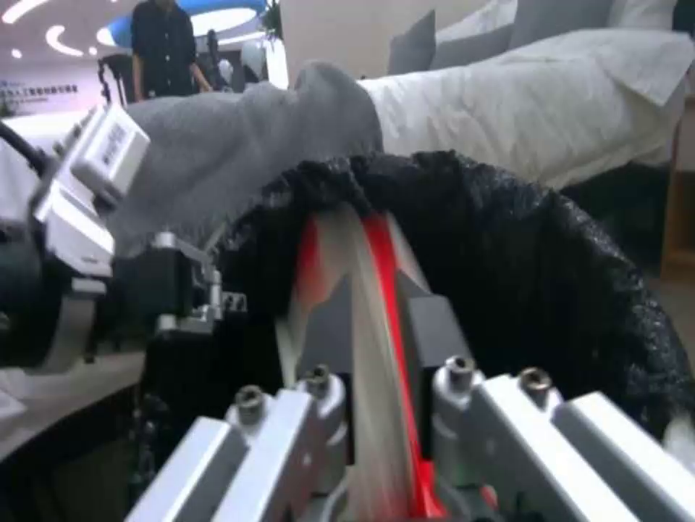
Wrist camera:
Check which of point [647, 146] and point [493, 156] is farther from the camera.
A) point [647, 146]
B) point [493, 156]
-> A
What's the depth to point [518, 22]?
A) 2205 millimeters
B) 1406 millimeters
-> B
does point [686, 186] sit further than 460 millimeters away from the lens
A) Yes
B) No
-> A
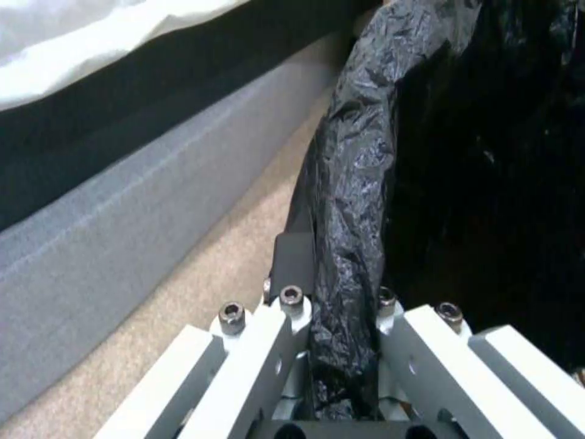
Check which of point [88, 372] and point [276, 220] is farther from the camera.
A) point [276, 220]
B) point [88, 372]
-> A
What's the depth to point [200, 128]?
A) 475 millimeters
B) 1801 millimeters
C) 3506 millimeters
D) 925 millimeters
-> A
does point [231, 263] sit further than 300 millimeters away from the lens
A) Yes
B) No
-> A
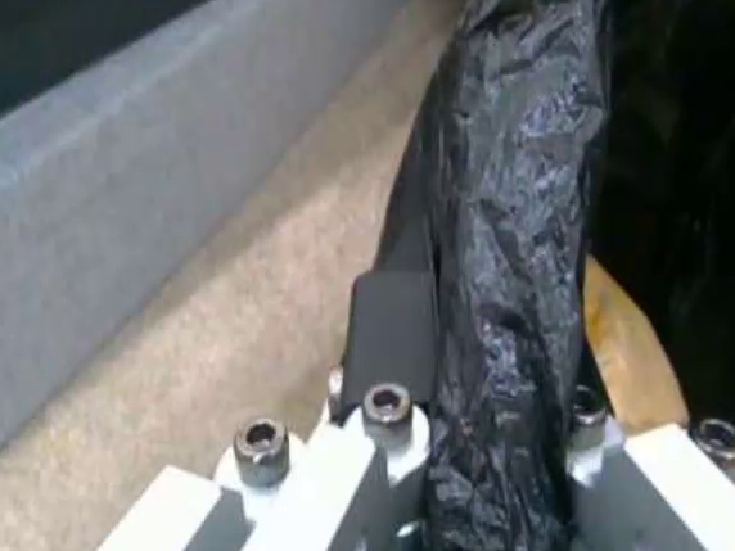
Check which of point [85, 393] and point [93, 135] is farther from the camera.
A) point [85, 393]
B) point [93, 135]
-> A
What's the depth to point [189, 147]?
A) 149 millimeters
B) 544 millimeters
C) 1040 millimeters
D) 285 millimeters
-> B
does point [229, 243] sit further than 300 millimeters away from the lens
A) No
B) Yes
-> B
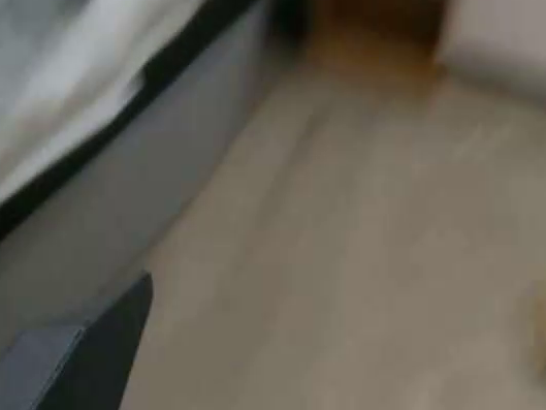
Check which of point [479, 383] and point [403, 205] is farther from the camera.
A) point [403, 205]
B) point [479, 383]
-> A
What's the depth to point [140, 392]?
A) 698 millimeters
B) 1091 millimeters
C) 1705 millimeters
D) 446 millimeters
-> A
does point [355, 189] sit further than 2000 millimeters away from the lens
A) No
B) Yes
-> A
